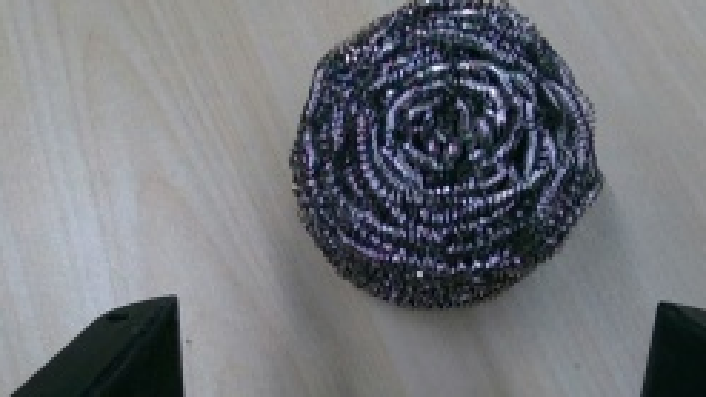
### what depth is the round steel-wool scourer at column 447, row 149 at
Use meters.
Somewhere near 0.109 m.

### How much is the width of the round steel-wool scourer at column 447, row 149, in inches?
The round steel-wool scourer at column 447, row 149: about 2.2 in.

